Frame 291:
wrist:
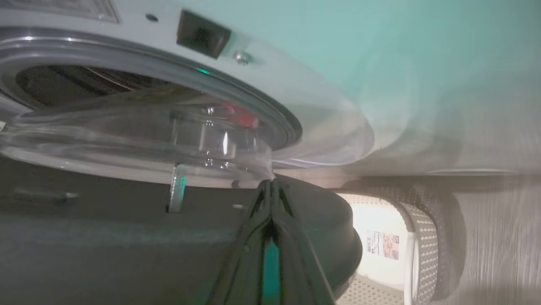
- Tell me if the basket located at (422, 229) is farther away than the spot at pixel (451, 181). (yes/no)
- No.
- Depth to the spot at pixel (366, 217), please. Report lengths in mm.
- Roughly 547 mm from the viewpoint.
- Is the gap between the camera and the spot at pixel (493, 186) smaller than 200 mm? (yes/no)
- No.
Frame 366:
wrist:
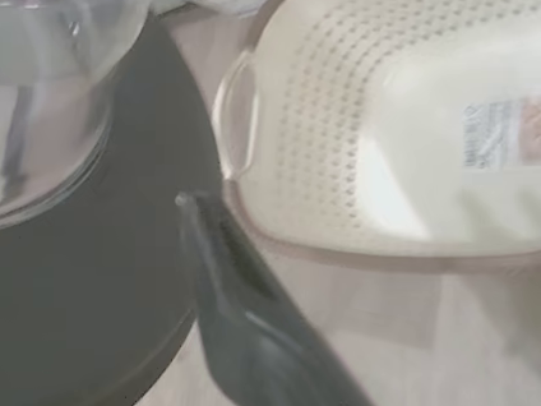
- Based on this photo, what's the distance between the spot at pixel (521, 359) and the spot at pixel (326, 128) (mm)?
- That's roughly 249 mm.
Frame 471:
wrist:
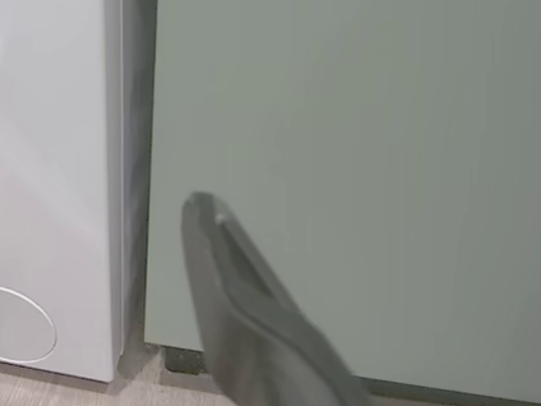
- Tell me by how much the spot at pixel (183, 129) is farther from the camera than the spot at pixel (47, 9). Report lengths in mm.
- Approximately 78 mm.
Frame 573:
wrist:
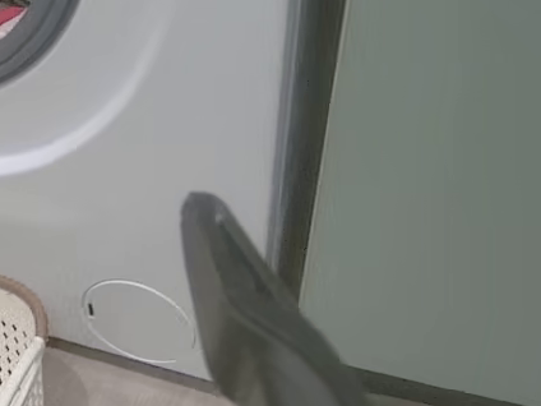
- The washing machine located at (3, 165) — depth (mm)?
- 539 mm.
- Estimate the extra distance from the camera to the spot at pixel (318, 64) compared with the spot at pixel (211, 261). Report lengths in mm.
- Around 369 mm deeper.
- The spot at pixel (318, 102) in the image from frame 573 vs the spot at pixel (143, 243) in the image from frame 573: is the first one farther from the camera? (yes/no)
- No.
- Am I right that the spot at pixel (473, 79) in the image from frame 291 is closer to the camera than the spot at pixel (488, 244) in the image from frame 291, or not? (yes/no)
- Yes.
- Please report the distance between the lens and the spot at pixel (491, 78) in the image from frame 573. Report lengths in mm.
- 450 mm, roughly.
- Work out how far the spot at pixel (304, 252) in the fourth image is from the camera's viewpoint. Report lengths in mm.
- 561 mm, roughly.
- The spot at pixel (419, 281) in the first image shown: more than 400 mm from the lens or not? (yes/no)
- No.
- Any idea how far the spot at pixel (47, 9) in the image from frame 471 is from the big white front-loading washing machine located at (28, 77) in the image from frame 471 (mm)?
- ~58 mm
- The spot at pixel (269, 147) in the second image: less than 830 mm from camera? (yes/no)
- Yes.
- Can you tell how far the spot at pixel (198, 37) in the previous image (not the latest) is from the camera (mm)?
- I'd estimate 454 mm.
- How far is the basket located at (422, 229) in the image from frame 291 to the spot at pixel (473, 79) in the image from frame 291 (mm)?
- I'd say 283 mm.
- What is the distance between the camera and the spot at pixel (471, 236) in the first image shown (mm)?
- I'd estimate 363 mm.
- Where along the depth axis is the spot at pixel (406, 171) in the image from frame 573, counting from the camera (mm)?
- About 498 mm from the camera.
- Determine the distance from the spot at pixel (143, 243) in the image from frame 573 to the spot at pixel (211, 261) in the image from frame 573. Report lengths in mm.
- roughly 479 mm
